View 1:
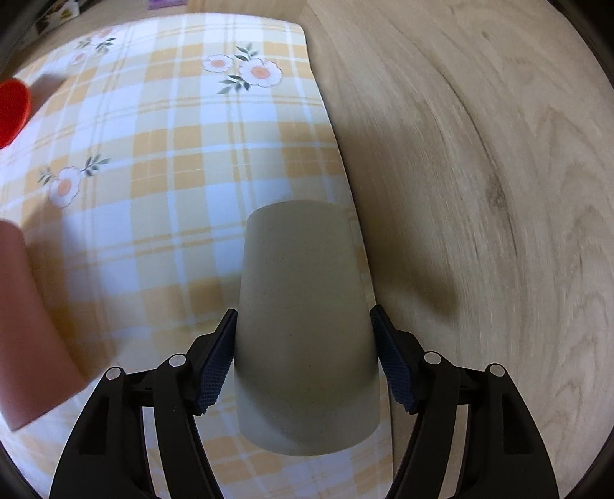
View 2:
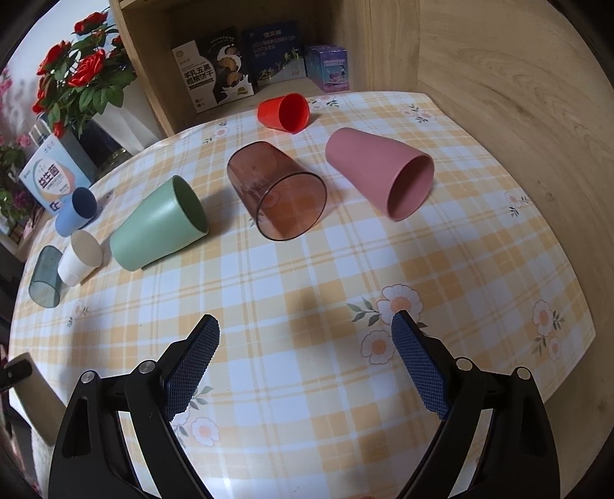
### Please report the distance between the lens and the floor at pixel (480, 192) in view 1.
The depth is 8.0 cm.

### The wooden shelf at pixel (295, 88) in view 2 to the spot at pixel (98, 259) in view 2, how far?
60.6 cm

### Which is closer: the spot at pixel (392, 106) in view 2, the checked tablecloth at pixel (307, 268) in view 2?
The checked tablecloth at pixel (307, 268) in view 2.

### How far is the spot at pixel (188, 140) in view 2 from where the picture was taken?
Estimated at 38.1 cm.

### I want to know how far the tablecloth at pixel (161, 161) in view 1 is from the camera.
The camera is 11.6 cm from the tablecloth at pixel (161, 161) in view 1.

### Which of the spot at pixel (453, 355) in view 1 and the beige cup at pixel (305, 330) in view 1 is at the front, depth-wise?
Looks like the beige cup at pixel (305, 330) in view 1.

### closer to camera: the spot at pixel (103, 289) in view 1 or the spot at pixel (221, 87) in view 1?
The spot at pixel (103, 289) in view 1 is nearer.

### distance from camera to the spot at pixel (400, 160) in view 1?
11.9 cm from the camera.

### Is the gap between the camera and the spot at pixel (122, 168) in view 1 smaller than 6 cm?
no

